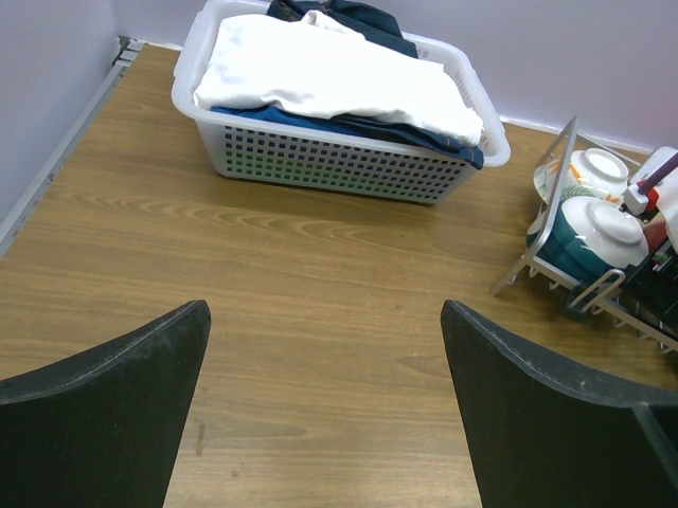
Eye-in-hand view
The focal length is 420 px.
At what distance from the camera does the spot at 254,239 appear?
around 426 mm
Tell me how far into the scene the spot at 190,484 sits, measured from the camera.
around 284 mm
Can you see whether the spot at 191,430 or the spot at 612,368 is farther from the camera?
the spot at 612,368
If I'm looking through this camera, how far away is the spot at 589,122?
around 732 mm
What's the depth to the spot at 592,393?
around 68 mm
Give me the range from the camera to the spot at 464,314.
around 127 mm
